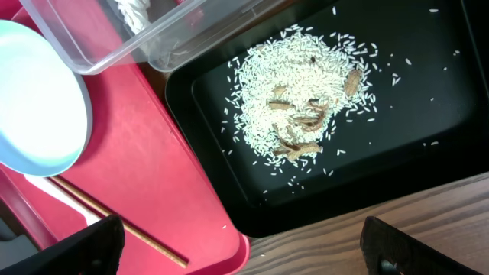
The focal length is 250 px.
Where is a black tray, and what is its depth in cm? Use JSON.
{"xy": [387, 169], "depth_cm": 24.6}
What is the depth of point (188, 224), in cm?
31.3
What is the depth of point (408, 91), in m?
0.224
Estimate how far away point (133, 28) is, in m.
0.233
